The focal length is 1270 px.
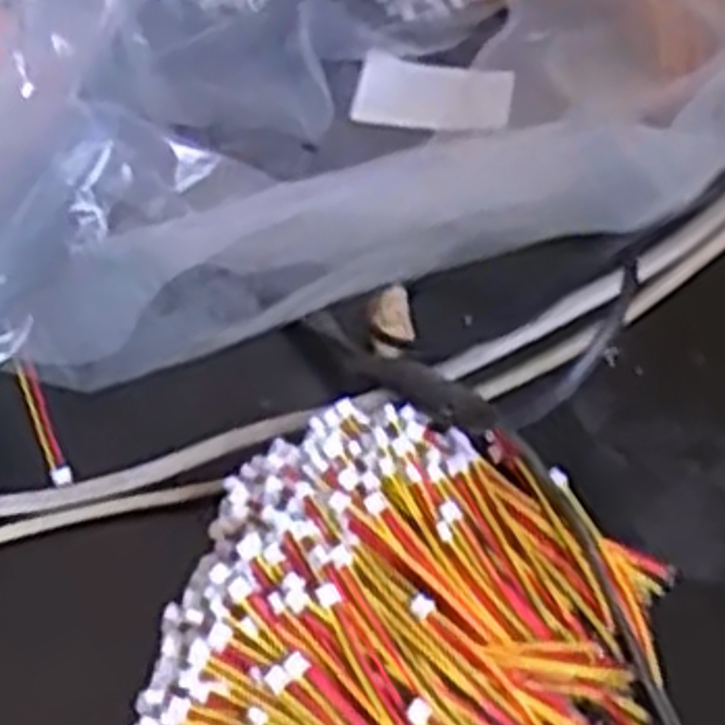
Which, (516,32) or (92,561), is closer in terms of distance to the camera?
(92,561)

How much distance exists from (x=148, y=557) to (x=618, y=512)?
135mm

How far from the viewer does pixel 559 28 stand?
50.6 centimetres

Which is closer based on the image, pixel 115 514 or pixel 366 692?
pixel 366 692

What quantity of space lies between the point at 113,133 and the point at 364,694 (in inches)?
7.80

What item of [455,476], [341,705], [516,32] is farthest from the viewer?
[516,32]

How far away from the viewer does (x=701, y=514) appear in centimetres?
37.7

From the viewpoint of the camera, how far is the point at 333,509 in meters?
0.34

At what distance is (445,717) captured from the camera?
0.31 m

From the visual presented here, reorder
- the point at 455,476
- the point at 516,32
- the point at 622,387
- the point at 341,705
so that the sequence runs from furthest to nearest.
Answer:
1. the point at 516,32
2. the point at 622,387
3. the point at 455,476
4. the point at 341,705

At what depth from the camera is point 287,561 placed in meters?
0.32

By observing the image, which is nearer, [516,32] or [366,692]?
[366,692]

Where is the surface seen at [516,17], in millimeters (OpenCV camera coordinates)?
(60, -136, 500)

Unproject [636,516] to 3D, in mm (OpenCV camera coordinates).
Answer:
(78, 43, 376)

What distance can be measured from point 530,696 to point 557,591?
3.3 cm

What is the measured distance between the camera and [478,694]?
1.057 feet

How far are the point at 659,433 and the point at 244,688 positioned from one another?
15.5 centimetres

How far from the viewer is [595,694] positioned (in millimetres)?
330

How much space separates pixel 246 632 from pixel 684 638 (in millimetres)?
119

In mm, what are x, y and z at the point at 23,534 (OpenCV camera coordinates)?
(-96, 49, 360)

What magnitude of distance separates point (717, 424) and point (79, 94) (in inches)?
8.64

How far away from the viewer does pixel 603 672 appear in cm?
33.2

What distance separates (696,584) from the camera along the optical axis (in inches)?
14.24
